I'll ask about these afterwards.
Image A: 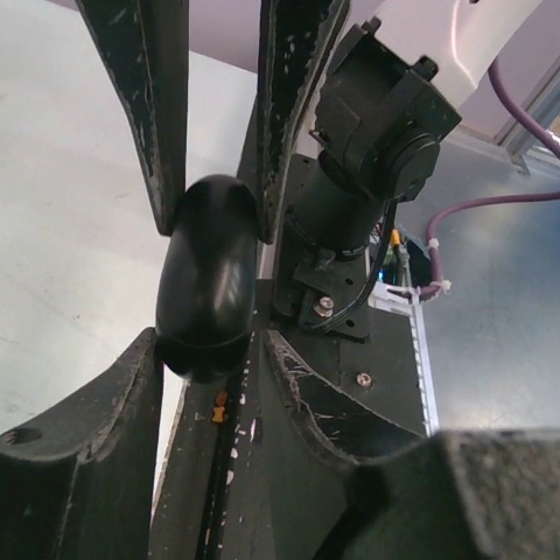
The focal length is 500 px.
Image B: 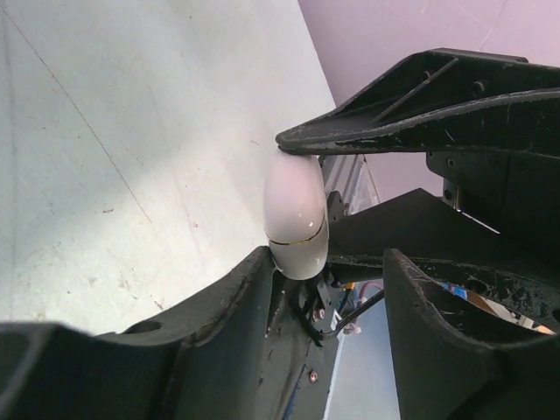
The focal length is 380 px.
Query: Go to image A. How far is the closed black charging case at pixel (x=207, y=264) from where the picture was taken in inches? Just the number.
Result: 5.0
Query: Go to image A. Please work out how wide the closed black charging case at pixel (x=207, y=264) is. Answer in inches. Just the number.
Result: 1.0
